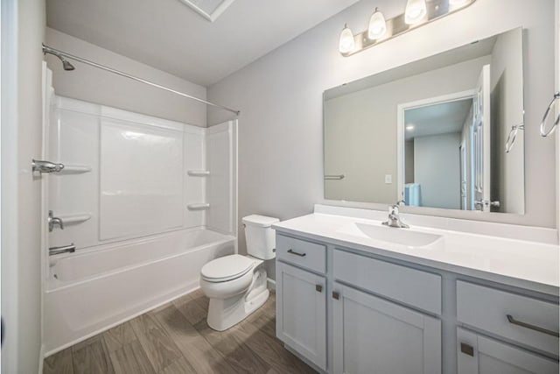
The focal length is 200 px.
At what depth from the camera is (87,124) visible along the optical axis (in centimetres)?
195

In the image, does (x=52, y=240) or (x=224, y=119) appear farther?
(x=224, y=119)

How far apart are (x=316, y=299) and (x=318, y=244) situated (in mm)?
303

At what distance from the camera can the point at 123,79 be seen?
222 centimetres

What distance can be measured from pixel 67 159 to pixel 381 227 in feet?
8.73

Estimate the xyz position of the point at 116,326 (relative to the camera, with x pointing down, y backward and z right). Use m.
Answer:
(1.08, -1.59, -1.27)

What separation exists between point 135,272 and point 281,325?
1289mm

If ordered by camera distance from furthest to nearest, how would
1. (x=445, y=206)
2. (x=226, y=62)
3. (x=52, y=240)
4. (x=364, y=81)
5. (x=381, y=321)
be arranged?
(x=226, y=62)
(x=52, y=240)
(x=364, y=81)
(x=445, y=206)
(x=381, y=321)

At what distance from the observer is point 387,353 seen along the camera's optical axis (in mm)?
902

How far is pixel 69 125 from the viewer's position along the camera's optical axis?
1.86 m

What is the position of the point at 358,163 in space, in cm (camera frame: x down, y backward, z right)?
(-18, -154, 59)

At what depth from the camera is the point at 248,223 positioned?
199cm

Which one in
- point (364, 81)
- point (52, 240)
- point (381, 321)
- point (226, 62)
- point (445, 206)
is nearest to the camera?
point (381, 321)

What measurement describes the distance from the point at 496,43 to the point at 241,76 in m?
2.11

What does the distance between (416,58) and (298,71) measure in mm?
921

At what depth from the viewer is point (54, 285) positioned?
1.40 metres

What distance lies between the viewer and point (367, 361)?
3.16 ft

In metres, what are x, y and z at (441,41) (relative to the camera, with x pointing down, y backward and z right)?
(-0.85, -1.20, 0.94)

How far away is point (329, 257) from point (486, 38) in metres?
1.40

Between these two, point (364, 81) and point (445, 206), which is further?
point (364, 81)

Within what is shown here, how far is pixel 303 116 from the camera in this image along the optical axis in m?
1.82

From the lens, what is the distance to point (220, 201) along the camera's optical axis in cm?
264
